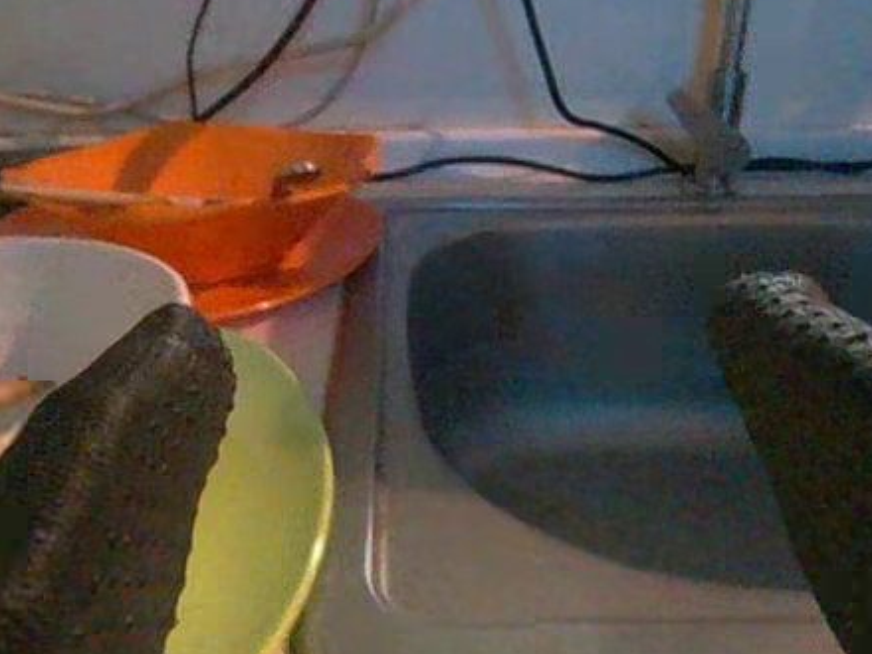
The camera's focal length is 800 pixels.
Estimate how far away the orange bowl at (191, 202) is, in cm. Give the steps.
Physical size ≈ 13.6 cm
Edge pixels: (27, 192), (326, 212)
Size in pixels = sqrt((326 - 27)^2 + (212 - 192)^2) = 300 px
Distance from the camera = focal length * physical size / size in pixels = 800 * 13.6 / 300 = 36.3 cm
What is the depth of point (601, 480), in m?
0.520
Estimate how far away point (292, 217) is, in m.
0.382
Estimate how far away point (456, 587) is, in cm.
21.8
